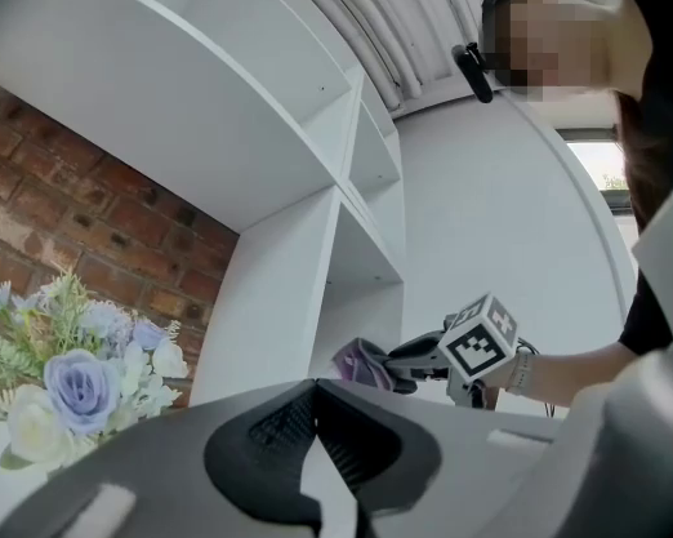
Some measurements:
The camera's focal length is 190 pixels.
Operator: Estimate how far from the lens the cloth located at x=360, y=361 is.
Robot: 12.7 inches
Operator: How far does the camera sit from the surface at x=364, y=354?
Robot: 12.9 inches
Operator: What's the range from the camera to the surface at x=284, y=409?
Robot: 2.7 inches
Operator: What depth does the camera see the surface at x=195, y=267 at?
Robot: 13.2 inches
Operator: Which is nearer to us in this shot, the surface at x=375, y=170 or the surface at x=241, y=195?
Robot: the surface at x=241, y=195
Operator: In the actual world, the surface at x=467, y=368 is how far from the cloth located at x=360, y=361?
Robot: 7.1 inches
